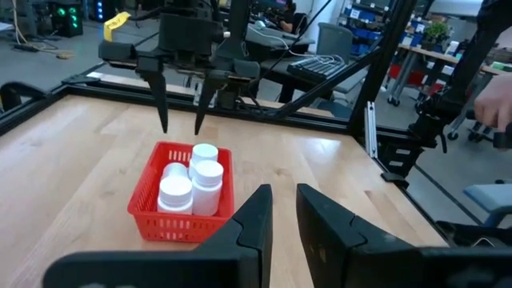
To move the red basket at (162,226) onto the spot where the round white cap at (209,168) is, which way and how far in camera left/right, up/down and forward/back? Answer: 1.8 inches right, 2.5 inches up and 1.5 inches forward
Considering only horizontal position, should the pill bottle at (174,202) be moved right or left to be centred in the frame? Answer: Right
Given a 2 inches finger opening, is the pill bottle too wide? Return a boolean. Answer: False
